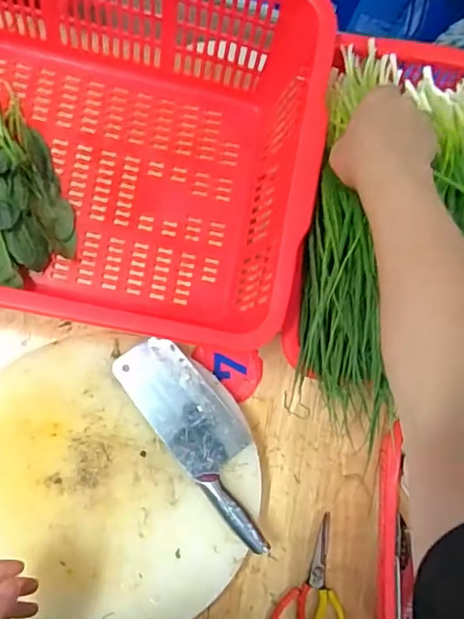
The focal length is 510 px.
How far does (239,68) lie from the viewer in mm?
674

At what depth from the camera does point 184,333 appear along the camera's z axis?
0.665 metres

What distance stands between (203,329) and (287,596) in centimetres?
36.9

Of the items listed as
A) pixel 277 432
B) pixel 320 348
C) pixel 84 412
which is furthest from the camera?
pixel 277 432

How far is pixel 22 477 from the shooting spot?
22.25 inches

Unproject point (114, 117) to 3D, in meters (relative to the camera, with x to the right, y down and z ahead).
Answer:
(-0.152, -0.239, 0.693)

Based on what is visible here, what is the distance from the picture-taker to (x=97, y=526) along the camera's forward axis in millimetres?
565

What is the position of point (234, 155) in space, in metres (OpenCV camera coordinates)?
(0.003, -0.195, 0.703)

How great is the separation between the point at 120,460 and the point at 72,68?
1.626 ft

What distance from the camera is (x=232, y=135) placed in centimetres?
71.0

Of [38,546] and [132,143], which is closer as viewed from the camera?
[38,546]

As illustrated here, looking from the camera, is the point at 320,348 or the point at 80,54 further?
the point at 80,54

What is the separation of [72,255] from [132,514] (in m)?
0.329

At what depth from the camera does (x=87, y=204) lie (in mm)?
663

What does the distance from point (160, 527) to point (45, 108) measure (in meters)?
0.544

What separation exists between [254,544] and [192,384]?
0.205 metres

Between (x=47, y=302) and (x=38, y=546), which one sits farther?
(x=47, y=302)

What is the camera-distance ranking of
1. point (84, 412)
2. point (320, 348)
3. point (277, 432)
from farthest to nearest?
point (277, 432)
point (84, 412)
point (320, 348)

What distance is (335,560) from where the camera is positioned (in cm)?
64.7

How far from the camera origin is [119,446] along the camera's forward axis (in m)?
0.588

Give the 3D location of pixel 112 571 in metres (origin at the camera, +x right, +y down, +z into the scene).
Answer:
(-0.142, 0.311, 0.557)

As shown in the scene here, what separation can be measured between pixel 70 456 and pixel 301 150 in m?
0.424

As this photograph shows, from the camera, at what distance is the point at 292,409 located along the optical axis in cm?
66.3
